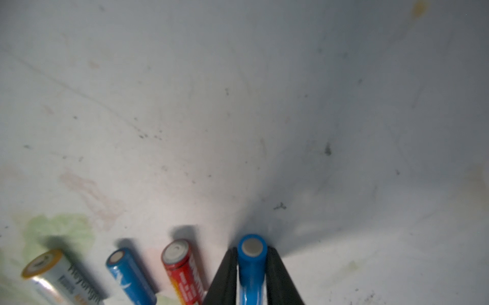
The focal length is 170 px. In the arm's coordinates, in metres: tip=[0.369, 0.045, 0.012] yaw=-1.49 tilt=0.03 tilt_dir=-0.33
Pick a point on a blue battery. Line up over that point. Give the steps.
Blue battery: at (251, 266)
Going straight down, the gripper lands at: (246, 254)
Error right in the image ≈ 0.002 m
Error up in the image ≈ 0.010 m, after correcting for the viewing angle (in raw pixels, the point is below the landing spot)
Image right, in the arm's axes = (cos(yaw), sin(yaw)) = (cos(-1.49), sin(-1.49)) = (0.081, -0.997)
Image up, in the arm's axes = (-sin(yaw), cos(yaw)) = (0.997, 0.081)
Move = error right × image right + error up × image up = 0.002 × (0.081, -0.997) + 0.010 × (0.997, 0.081) = (0.010, -0.001) m
Goal = tip + move = (0.369, 0.045) + (0.010, -0.001) = (0.379, 0.044) m
Distance to move = √(0.010² + (-0.001)²) = 0.010 m
Lined up before the move (within 0.02 m)? 0.010 < 0.02, so yes
